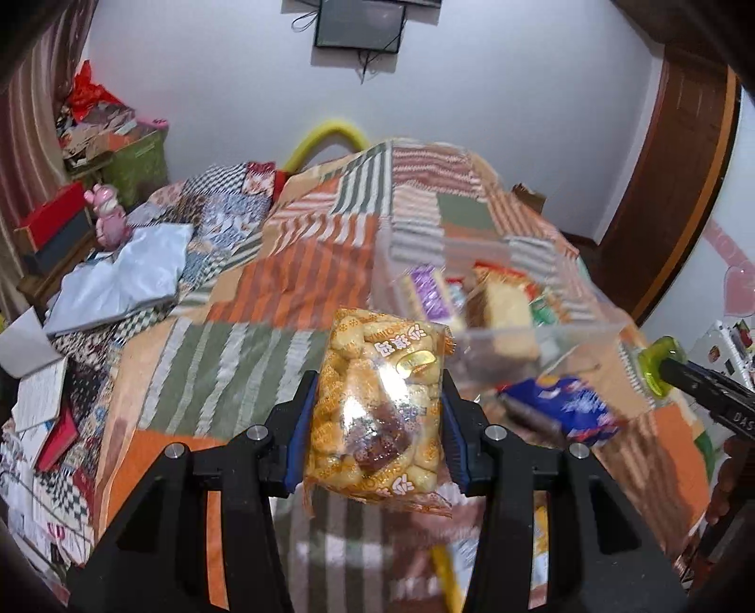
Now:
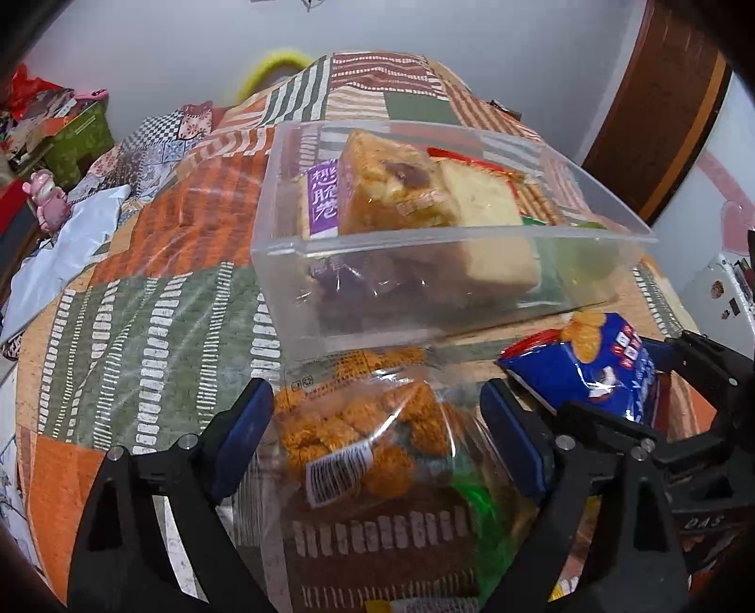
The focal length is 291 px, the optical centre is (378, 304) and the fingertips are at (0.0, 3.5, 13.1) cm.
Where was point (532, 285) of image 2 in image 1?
[535, 359]
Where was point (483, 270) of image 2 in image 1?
[505, 350]
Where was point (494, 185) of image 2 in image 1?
[518, 294]
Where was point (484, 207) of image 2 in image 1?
[509, 309]
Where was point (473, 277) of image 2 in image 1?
[499, 353]
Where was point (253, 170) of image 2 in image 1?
[342, 255]
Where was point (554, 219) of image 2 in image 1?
[560, 311]
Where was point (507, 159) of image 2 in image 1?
[529, 260]
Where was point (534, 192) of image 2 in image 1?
[548, 293]
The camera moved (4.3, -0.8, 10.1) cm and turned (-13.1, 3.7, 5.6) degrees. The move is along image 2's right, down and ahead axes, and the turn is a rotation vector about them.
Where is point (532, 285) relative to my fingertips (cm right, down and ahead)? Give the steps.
In image 1: (535, 359)
Lens distortion: too large to triangulate
Depth by eye ≈ 13.7 cm
Right of the camera ≈ 8.1 cm
Down from the camera ≈ -1.0 cm
Offset = (right, down, depth) - fingertips = (8.1, -1.0, 13.7) - (0.0, 3.5, 13.1) = (8.1, -4.5, 0.6) cm
Would the fingertips close on that exact spot? no
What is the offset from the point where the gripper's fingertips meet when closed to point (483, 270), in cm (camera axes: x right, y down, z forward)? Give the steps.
In image 1: (505, 350)
Lens distortion: small
With the camera's turn undone = (505, 350) rotated by (13.1, -3.7, -5.6) degrees = (483, 271)
Shift in y = 271 - 270 = 1 px, too small to triangulate
Depth by eye ≈ 11.5 cm
Right of the camera ≈ 4.4 cm
Down from the camera ≈ -1.4 cm
Offset = (right, down, depth) - fingertips = (4.4, -1.4, 11.5) - (0.0, 3.5, 13.1) = (4.4, -4.9, -1.6) cm
Would the fingertips close on that exact spot? no
